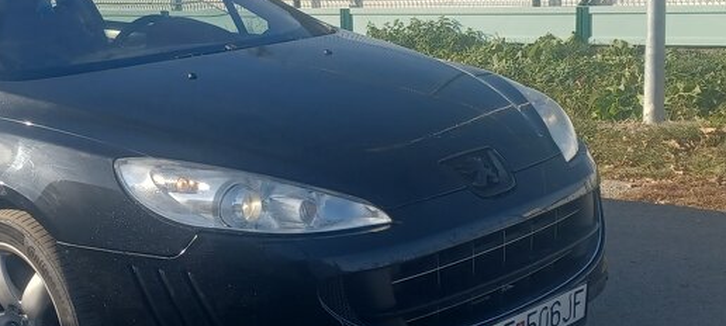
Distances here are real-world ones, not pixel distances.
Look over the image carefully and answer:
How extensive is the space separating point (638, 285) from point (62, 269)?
2.60 metres

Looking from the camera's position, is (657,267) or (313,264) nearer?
(313,264)

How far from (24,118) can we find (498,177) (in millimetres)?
1447

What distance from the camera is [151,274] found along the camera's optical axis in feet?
11.4

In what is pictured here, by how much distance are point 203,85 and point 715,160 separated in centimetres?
442

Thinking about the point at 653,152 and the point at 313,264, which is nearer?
the point at 313,264

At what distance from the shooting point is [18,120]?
383 cm

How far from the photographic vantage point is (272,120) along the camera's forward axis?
374cm

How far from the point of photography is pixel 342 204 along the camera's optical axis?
344cm

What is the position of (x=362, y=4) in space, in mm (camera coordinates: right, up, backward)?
(-8, 1798, -14376)

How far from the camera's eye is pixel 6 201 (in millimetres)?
3779

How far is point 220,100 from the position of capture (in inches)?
152

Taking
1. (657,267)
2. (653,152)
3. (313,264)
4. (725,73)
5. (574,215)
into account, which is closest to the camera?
(313,264)

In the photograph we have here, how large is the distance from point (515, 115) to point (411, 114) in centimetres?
42

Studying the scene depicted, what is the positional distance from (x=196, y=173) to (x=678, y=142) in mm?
5253

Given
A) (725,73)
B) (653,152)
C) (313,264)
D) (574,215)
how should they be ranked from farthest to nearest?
(725,73), (653,152), (574,215), (313,264)

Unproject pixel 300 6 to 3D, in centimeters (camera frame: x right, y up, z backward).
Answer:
(-71, 179, -1442)

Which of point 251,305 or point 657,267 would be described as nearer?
point 251,305

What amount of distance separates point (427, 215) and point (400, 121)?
0.41 metres

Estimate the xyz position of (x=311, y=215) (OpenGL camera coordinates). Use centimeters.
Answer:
(-14, -14, -341)

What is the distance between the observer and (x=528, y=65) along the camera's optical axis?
34.9 ft

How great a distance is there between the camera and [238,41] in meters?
4.70

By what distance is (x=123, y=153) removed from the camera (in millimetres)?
3593
